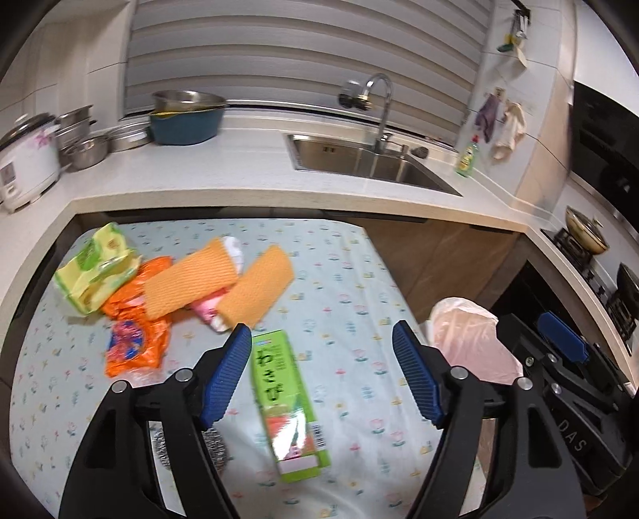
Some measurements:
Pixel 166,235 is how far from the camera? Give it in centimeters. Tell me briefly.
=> The camera is separated from pixel 166,235 by 41.5 centimeters.
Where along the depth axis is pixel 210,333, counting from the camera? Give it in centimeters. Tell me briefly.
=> From the lens, pixel 210,333 is about 28.5 centimeters away.
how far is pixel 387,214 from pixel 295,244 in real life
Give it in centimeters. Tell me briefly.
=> The direct distance between pixel 295,244 and pixel 387,214 works out to 25.8 centimeters.
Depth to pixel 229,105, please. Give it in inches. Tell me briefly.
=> The camera is separated from pixel 229,105 by 32.2 inches.
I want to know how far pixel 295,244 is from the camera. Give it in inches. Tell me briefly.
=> Relative to the camera, pixel 295,244 sits at a depth of 18.0 inches.
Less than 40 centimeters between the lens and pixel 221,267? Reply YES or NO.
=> YES
